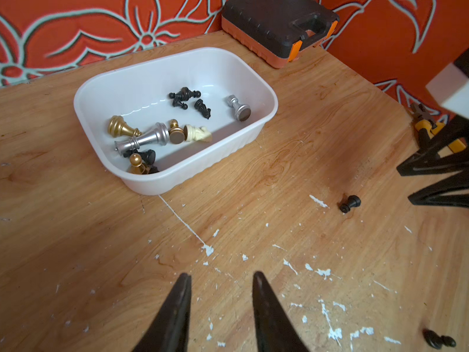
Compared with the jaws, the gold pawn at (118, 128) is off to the left.
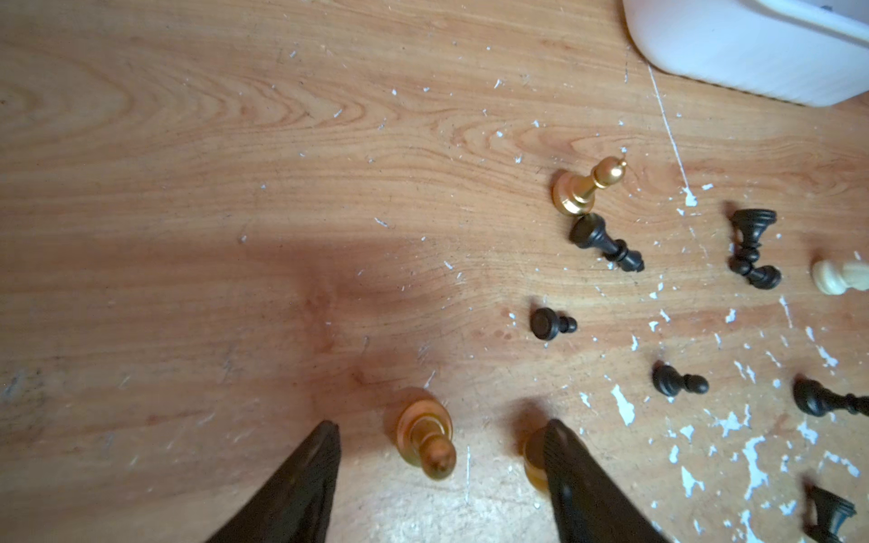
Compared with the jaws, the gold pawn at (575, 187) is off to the right.
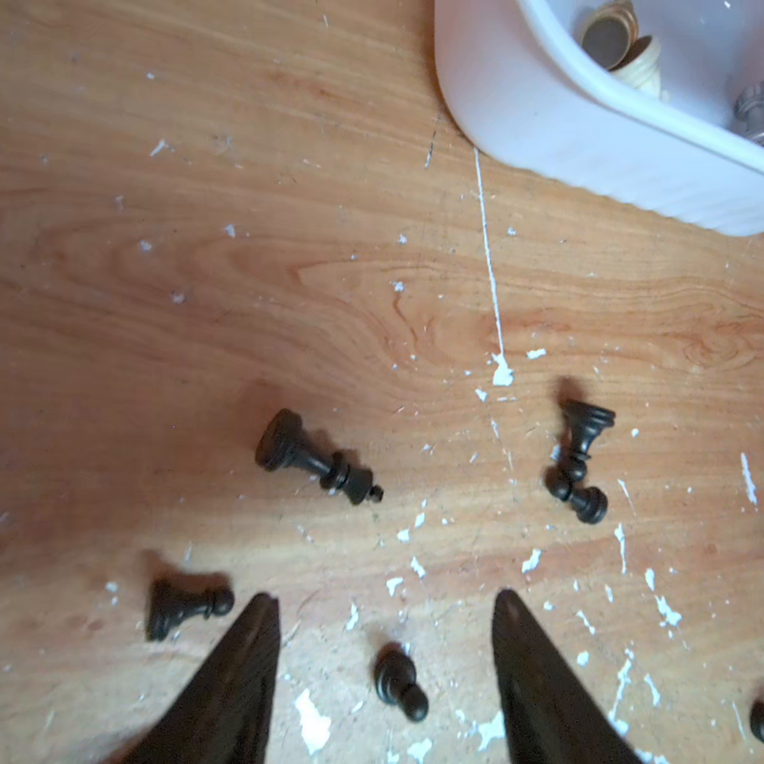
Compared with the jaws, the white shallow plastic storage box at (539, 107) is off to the right.
